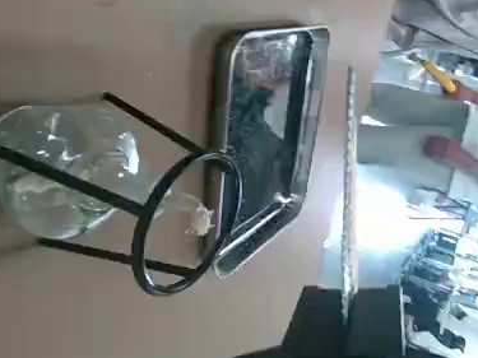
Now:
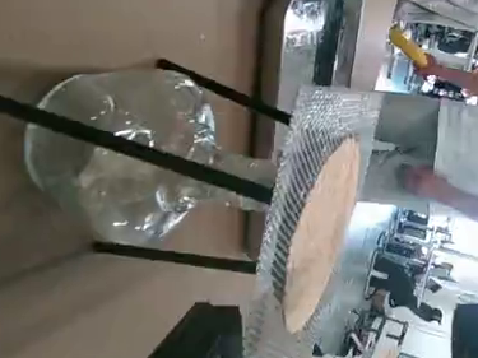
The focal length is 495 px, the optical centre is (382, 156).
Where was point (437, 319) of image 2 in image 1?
[460, 347]
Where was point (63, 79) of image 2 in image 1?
[9, 109]
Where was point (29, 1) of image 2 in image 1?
out of view
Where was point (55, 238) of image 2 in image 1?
[3, 231]
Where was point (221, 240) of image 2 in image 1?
[175, 245]
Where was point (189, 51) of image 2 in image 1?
[136, 86]
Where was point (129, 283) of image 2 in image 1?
[76, 274]
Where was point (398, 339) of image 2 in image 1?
out of view
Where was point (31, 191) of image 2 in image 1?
out of view
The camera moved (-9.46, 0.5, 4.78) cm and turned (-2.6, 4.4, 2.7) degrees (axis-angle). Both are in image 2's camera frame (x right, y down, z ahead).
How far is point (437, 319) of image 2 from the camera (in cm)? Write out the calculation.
Match in image 1: (460, 347)
Lens distortion: small
Corrected for the turn = (460, 347) rotated by (2.6, -4.4, -2.7) degrees = (429, 317)
Disparity in x = 429 − 437 = -8 px, too small to triangulate
Estimated depth ≈ 644.5 cm
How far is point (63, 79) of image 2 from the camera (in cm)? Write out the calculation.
Match in image 1: (9, 109)
Lens distortion: too large to triangulate
Estimated depth ≈ 21.3 cm
